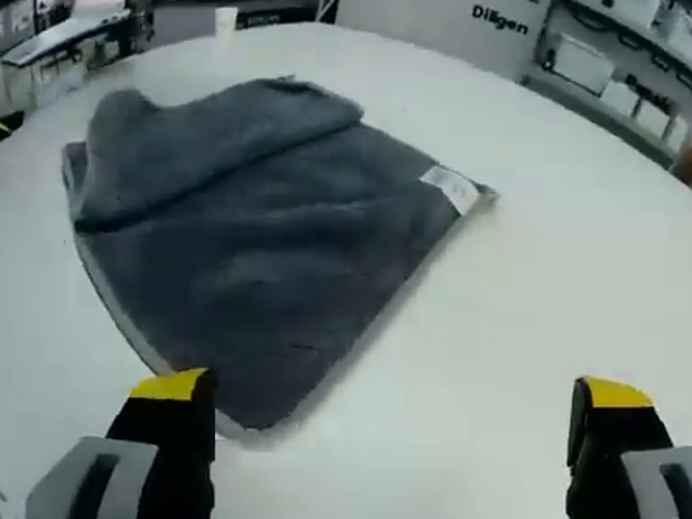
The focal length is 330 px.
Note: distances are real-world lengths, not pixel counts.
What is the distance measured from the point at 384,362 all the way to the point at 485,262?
4.68 inches

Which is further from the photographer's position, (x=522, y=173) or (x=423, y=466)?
(x=522, y=173)

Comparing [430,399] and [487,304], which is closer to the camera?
[430,399]

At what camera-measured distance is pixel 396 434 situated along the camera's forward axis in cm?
12.9

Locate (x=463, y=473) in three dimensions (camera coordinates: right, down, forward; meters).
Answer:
(0.055, 0.111, 0.134)

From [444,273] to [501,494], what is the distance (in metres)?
0.14

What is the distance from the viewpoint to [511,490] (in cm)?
14.1

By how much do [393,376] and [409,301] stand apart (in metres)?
0.04

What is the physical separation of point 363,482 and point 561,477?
6.67 inches

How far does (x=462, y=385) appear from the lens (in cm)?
15.9

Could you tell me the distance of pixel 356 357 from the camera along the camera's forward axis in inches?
5.44

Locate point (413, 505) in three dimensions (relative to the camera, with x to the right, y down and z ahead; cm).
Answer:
(2.6, 11.1, 11.4)

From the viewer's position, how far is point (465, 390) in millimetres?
159

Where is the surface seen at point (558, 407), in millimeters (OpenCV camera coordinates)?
(156, 118, 194)

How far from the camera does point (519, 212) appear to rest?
0.29m

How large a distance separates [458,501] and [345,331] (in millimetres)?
106

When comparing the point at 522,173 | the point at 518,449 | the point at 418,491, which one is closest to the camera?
the point at 418,491

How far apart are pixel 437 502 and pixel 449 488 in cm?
1.0

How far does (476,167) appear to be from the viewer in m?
0.28

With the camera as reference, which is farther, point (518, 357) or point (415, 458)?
point (518, 357)

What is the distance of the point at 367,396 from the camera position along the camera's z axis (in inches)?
5.16

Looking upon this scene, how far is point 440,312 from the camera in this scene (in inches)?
6.86

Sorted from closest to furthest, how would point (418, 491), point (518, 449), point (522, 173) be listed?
point (418, 491) < point (518, 449) < point (522, 173)
